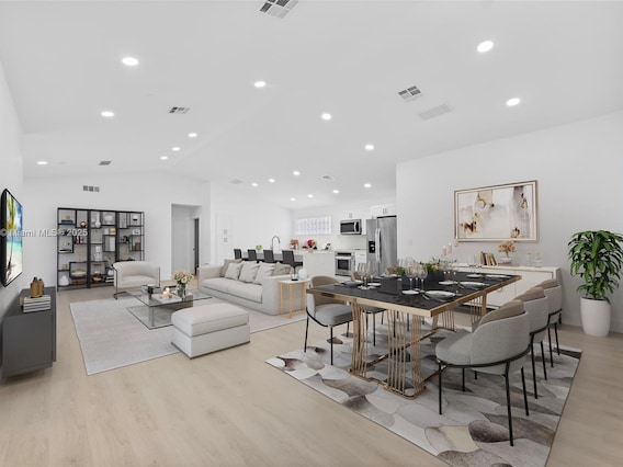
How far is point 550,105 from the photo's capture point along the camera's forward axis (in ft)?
13.4

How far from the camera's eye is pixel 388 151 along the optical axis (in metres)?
6.01

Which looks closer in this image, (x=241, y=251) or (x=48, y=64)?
(x=48, y=64)

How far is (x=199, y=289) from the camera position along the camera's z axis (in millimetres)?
6883

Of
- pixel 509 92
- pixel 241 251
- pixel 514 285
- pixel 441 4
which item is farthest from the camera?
pixel 241 251

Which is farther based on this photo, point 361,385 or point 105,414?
point 361,385

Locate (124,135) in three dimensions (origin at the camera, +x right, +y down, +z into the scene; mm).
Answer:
(-3061, -1601, 4987)

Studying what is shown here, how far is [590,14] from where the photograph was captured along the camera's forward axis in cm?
268

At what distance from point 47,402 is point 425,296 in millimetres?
3058

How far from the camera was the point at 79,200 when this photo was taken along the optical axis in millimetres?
7541

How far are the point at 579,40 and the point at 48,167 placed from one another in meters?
8.54

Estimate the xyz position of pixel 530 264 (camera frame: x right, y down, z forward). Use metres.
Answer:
(3.22, 0.46, 4.79)

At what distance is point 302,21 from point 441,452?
3.31 metres

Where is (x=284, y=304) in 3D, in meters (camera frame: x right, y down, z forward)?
(-0.45, 1.15, 5.09)

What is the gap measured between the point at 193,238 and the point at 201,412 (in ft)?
29.7

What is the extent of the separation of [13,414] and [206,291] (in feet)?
14.1

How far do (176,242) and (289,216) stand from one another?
4031mm

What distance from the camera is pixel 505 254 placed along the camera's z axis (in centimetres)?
506

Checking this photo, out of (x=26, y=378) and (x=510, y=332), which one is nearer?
(x=510, y=332)

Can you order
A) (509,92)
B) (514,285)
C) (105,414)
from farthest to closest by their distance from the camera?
(514,285)
(509,92)
(105,414)

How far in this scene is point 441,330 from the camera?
13.8ft

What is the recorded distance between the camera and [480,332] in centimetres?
205

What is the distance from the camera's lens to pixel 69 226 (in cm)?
732
